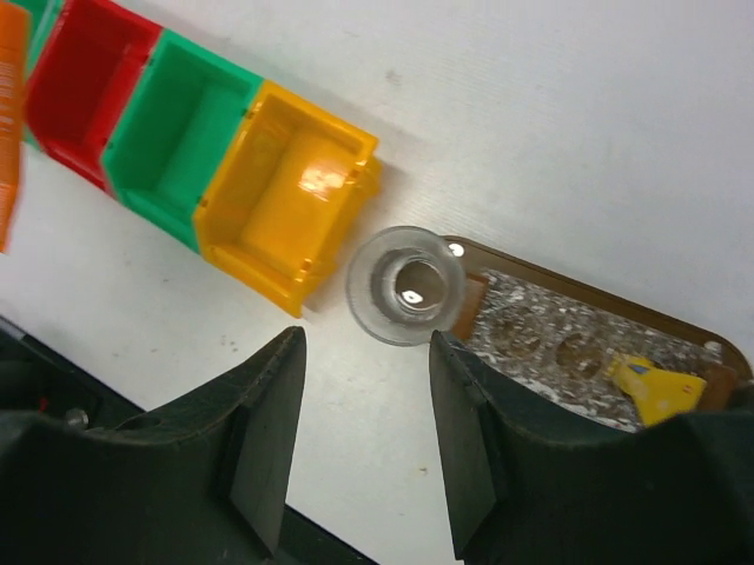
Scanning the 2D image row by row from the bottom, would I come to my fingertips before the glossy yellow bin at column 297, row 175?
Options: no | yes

yes

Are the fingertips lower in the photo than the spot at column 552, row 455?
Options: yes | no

no

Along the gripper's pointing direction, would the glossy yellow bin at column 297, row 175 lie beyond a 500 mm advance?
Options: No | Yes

No

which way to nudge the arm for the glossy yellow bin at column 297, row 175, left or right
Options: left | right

left

